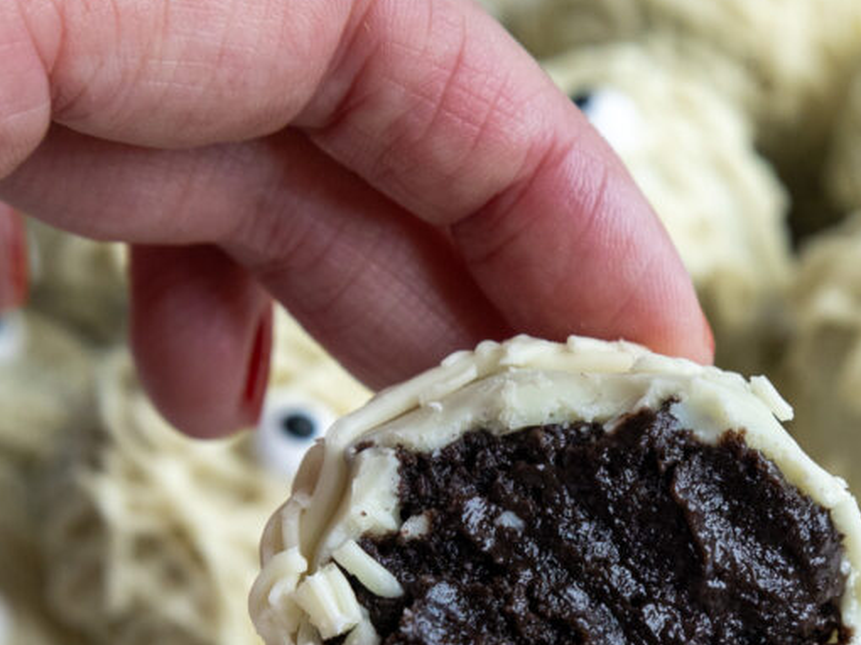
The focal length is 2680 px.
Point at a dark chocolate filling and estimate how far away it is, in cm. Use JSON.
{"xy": [605, 605], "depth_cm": 16.5}
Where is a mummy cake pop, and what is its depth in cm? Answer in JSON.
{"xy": [563, 596], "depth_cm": 16.5}
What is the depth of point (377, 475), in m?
0.165
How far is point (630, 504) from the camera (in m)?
0.165
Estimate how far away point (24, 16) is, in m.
0.165
